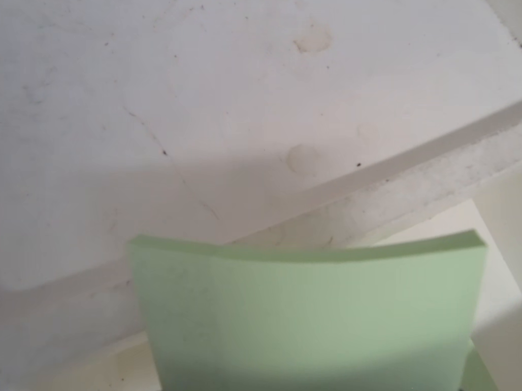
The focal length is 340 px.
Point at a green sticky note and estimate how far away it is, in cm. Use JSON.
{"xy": [310, 349], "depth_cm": 7.0}
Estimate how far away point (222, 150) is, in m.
0.132
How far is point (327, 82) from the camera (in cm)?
14.9
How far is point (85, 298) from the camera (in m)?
0.102
